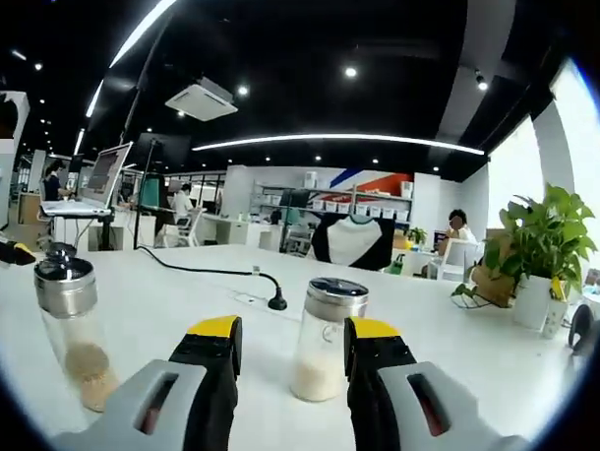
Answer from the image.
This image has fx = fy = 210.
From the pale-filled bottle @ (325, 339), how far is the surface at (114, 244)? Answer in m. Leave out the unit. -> 2.32
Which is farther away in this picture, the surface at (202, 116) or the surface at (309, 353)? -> surface at (202, 116)
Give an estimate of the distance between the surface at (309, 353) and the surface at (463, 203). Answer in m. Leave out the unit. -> 5.34
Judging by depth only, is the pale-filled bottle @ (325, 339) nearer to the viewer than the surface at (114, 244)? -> Yes.
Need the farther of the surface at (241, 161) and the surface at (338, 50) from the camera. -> surface at (241, 161)
